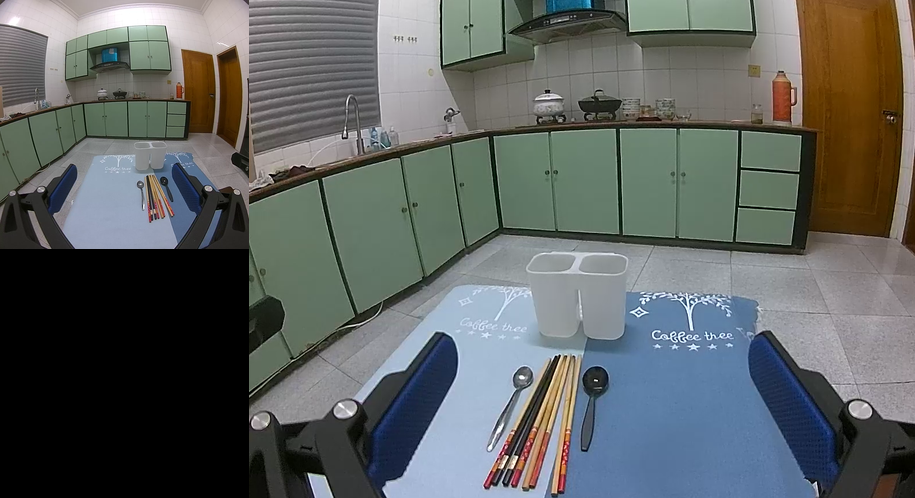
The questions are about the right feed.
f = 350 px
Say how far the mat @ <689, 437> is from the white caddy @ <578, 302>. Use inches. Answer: That's roughly 10.8 inches.
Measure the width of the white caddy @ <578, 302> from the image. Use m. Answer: Something like 0.145 metres.
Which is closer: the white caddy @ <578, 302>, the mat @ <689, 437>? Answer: Pretty sure it's the mat.
